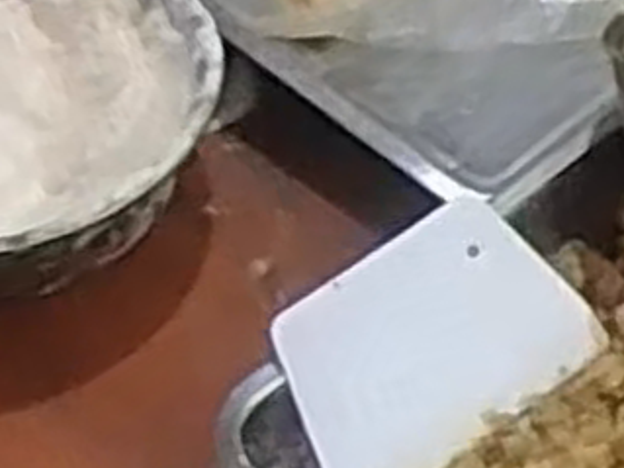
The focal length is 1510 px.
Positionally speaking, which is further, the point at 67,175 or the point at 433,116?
the point at 433,116

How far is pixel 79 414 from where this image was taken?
67.7 cm

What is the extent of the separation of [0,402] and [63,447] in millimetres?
38

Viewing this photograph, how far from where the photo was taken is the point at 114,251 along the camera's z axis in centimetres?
71.5

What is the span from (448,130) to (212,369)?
21.9cm

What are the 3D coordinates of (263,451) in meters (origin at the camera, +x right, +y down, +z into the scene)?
(-0.021, 0.093, 0.645)

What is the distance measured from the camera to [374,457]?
64.5cm

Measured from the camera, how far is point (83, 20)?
79.1 cm

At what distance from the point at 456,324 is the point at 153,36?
0.220 m

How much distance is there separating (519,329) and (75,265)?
0.209 metres

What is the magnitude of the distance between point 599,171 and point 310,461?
0.211 m

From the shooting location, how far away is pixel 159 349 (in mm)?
703

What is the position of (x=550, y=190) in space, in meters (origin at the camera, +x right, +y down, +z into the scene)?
(0.115, -0.021, 0.727)

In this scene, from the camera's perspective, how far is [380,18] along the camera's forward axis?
0.821 meters

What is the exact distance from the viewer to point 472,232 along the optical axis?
0.684 meters

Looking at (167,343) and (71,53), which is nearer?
(167,343)

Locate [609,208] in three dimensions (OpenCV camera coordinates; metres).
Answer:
(0.145, -0.013, 0.732)

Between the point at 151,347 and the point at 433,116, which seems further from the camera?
the point at 433,116

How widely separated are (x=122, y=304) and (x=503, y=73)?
26.0 cm

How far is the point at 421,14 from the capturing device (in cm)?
82.6

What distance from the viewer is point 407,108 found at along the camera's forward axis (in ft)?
2.738
